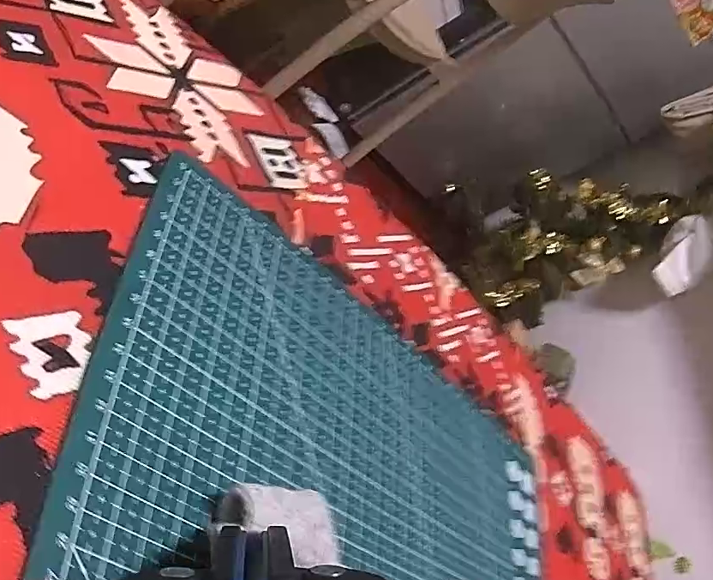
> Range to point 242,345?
223mm
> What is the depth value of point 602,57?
1441mm
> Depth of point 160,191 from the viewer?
223mm
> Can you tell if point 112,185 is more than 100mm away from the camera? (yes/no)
Yes
